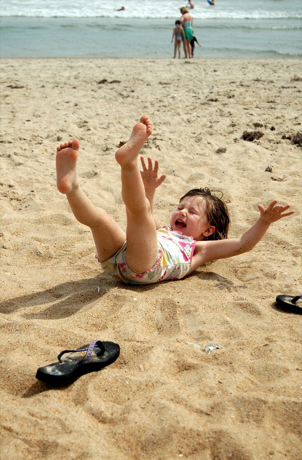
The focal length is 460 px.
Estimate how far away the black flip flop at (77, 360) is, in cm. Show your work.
Edge pixels: (38, 379), (117, 343)
Actual size ≈ 40.9 cm
Apparent size = √((117 - 38)² + (379 - 343)²) = 87 px
Distance from the camera = focal length · actual size / apparent size = 460 · 40.9 / 87 = 216.3 cm
